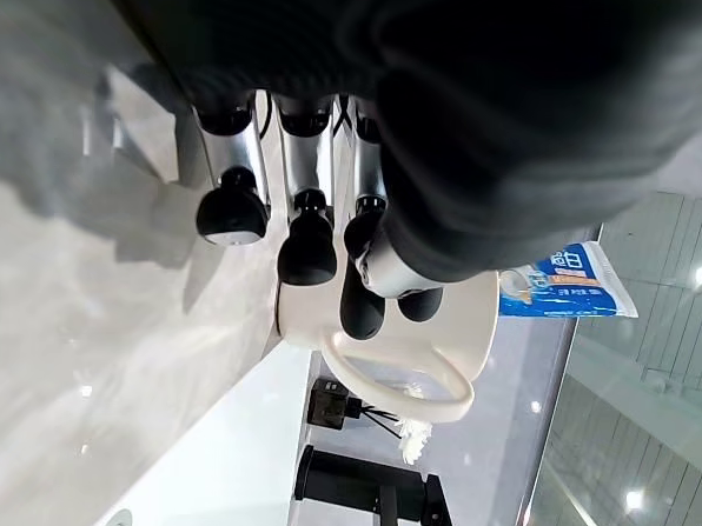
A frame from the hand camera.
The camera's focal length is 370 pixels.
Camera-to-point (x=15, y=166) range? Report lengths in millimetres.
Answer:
64mm
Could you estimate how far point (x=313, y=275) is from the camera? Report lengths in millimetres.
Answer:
147mm
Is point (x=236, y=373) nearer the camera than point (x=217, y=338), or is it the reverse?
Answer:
point (x=217, y=338)
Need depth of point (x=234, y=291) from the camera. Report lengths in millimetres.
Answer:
165mm
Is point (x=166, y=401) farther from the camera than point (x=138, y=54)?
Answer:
yes
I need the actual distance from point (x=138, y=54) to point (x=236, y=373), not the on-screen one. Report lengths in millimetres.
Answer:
143mm
